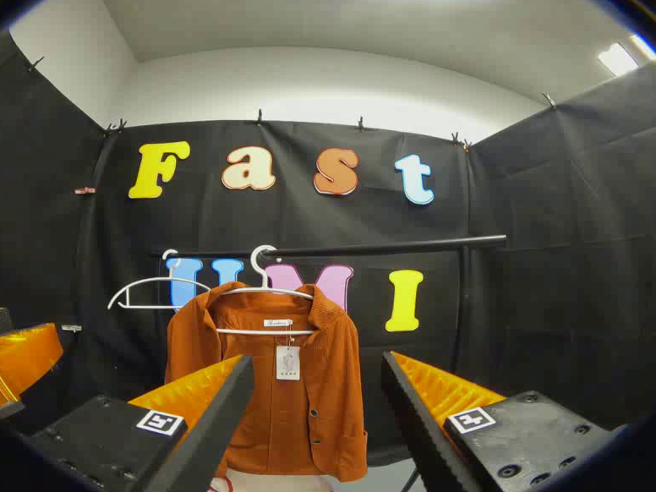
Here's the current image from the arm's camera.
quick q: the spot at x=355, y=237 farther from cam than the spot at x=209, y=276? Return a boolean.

True

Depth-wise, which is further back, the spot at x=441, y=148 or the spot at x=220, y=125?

spot at x=441, y=148

